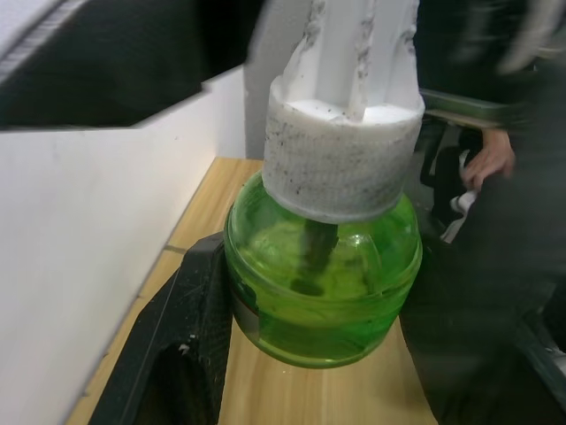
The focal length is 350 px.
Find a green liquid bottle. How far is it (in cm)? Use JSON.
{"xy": [302, 313], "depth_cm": 6.6}
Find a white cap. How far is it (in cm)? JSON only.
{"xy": [347, 106], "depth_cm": 5.4}
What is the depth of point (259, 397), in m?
0.309
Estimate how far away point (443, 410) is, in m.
0.066
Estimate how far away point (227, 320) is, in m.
0.077
